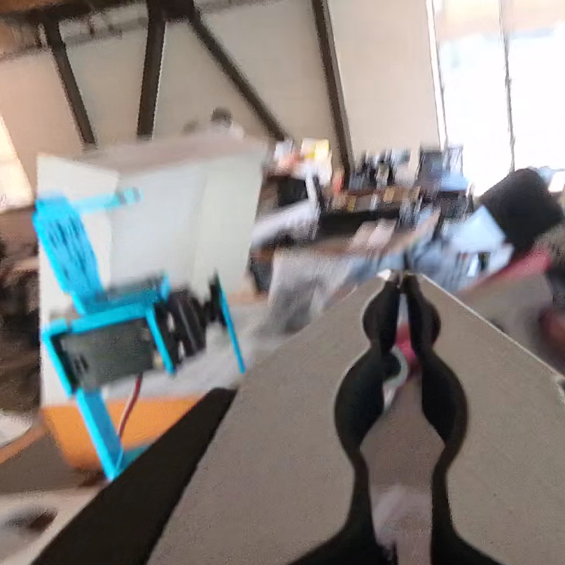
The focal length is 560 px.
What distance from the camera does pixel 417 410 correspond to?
64.3 centimetres

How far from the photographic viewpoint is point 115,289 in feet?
0.71

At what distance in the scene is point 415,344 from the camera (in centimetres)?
12.3

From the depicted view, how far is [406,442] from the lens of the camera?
1.929 ft

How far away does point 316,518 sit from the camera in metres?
0.07

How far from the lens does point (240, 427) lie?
0.09 meters

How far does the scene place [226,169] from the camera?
88.3 cm
